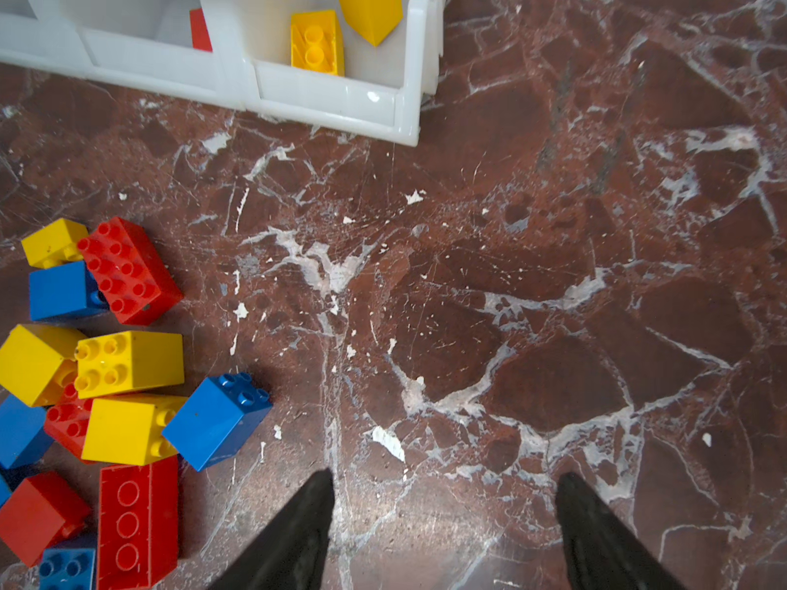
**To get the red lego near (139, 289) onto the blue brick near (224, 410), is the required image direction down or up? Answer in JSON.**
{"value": "down"}

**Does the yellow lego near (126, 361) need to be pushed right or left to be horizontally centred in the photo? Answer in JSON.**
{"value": "right"}

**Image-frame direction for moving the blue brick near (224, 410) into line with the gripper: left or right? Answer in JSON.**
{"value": "right"}

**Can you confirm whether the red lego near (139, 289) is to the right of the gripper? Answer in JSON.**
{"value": false}

